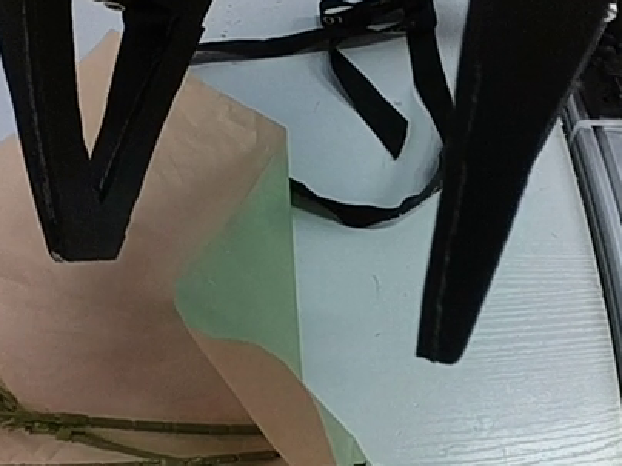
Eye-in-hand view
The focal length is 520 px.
Tell me the distance from the viewpoint to point 505,328.
approximately 11.7 inches
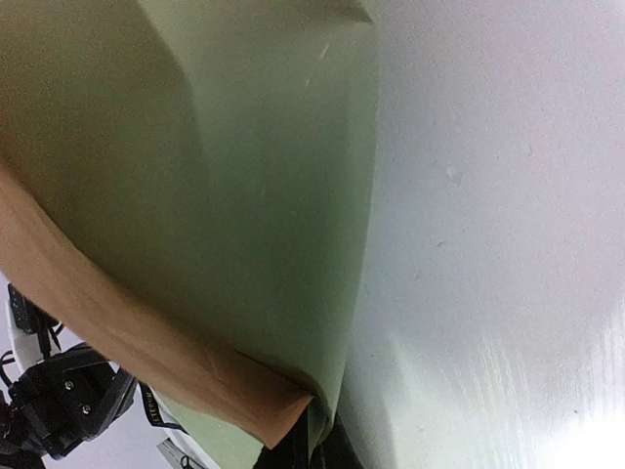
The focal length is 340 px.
Tell me the distance from the viewpoint to point 130,181.
approximately 4.3 inches
